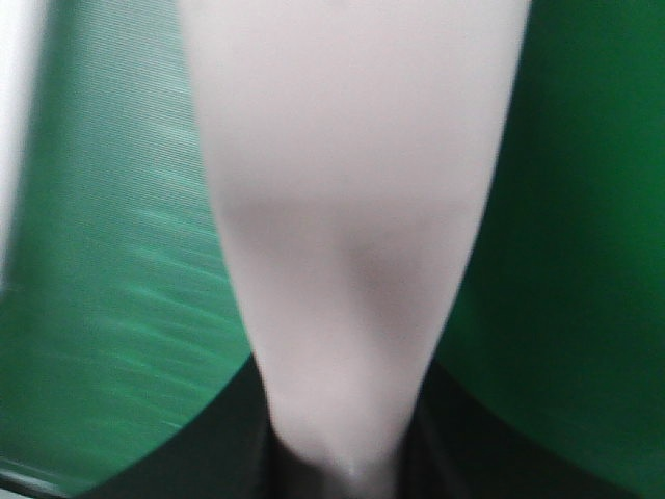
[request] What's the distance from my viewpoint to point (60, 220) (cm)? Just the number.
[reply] 20.1
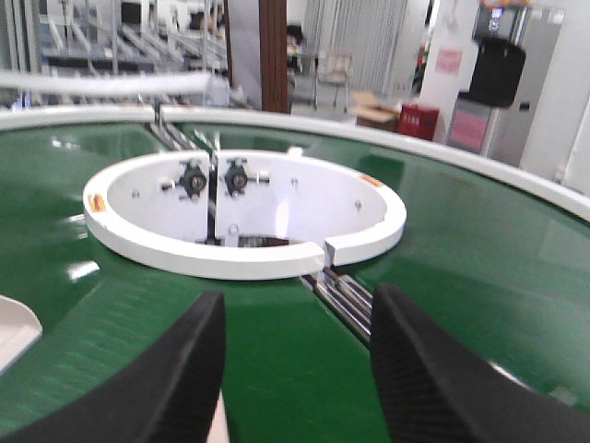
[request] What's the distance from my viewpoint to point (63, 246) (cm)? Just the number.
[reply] 72.6
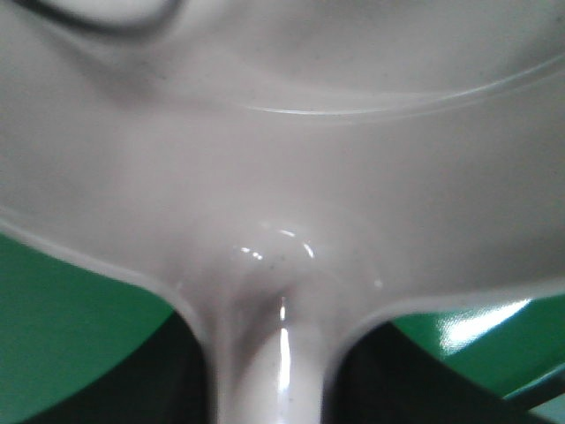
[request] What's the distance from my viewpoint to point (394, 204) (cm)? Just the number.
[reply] 11.3
